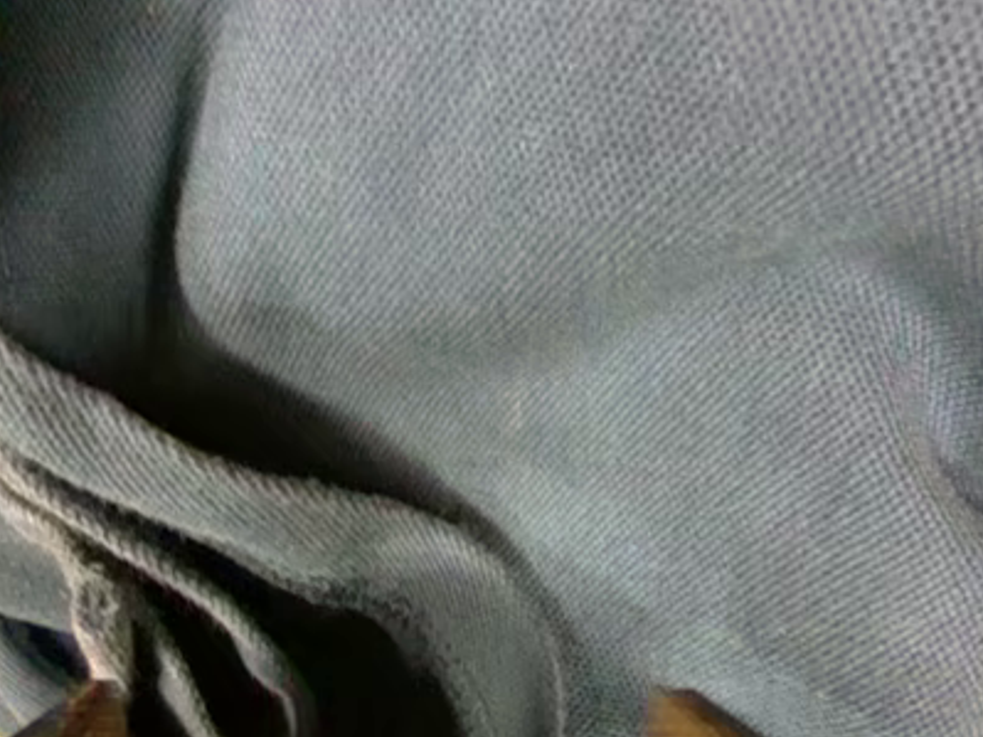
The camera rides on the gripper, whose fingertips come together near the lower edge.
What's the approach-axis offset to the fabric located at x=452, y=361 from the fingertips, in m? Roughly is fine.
0.03 m
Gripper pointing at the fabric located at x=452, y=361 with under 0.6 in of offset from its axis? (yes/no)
no
